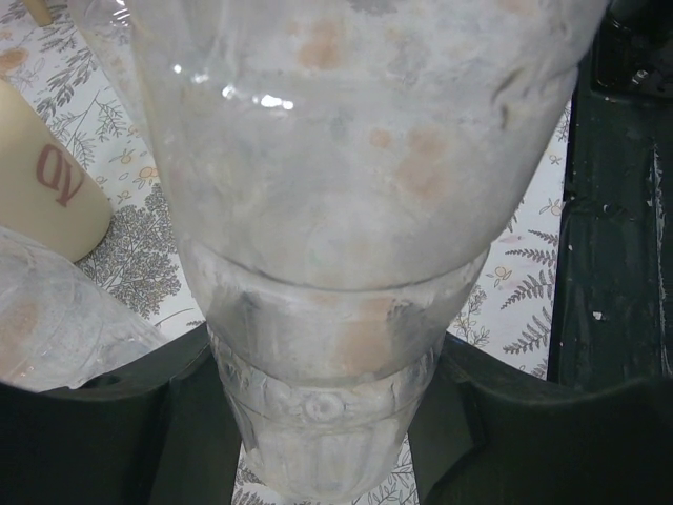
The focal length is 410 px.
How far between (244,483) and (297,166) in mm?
241

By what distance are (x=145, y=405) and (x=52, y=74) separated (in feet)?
1.468

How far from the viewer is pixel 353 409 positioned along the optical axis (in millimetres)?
82

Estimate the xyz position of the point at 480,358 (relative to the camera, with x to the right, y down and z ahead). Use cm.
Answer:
(3.3, 2.2, 9.0)

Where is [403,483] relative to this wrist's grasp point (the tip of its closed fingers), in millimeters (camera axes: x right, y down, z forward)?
(44, 112, 85)

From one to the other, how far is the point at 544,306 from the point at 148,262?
0.920ft

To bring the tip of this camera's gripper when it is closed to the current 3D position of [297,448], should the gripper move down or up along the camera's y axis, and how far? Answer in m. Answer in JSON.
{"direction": "down", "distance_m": 0.027}

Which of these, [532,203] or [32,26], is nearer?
[532,203]

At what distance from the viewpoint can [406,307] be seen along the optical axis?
6.1cm

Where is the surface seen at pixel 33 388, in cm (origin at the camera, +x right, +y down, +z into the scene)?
(-11.3, 5.0, 15.5)

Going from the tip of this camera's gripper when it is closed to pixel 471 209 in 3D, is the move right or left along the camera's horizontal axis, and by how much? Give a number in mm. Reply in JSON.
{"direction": "right", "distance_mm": 19}

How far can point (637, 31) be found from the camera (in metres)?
0.388

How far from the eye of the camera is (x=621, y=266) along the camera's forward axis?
11.68 inches

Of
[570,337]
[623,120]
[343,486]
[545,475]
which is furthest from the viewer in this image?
[623,120]

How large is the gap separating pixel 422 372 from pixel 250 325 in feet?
0.139

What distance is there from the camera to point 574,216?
1.036 ft

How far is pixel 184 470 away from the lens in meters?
0.079

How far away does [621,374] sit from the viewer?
262 mm

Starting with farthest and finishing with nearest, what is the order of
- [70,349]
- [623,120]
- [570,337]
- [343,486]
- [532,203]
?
[623,120]
[532,203]
[570,337]
[70,349]
[343,486]

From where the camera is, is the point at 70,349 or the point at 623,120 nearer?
the point at 70,349

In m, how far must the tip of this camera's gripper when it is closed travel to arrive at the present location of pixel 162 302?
0.177

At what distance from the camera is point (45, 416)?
44mm

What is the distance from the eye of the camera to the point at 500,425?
2.21 inches

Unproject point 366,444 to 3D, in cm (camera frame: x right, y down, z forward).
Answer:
(0.9, 4.4, 9.7)

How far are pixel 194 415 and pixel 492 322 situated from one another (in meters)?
0.236

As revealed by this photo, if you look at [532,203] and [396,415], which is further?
[532,203]
